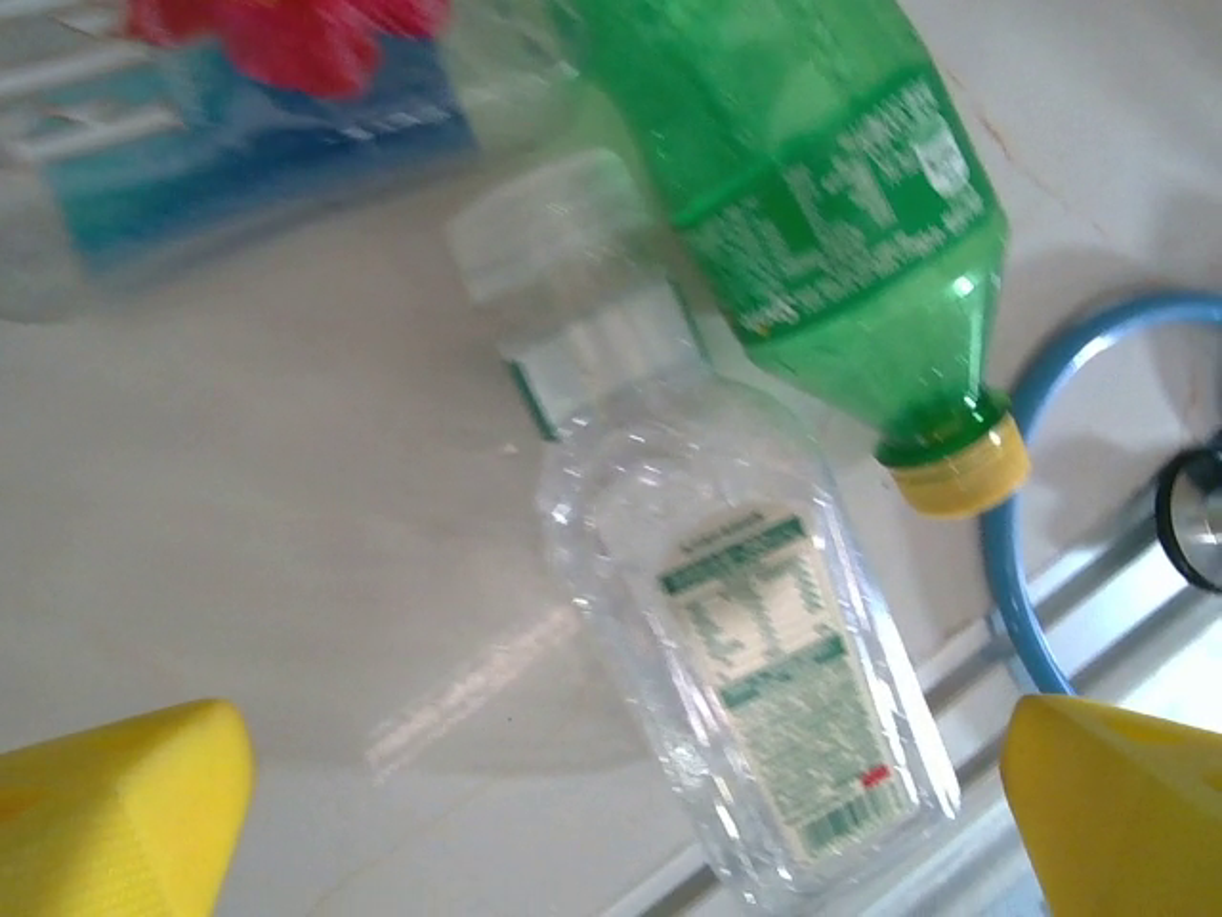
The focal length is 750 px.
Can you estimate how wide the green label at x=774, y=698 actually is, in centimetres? 2.9 centimetres
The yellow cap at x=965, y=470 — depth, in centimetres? 16.7 centimetres
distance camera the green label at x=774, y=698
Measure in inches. 5.7 inches
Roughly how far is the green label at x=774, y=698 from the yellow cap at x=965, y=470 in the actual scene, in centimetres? 6.8 centimetres
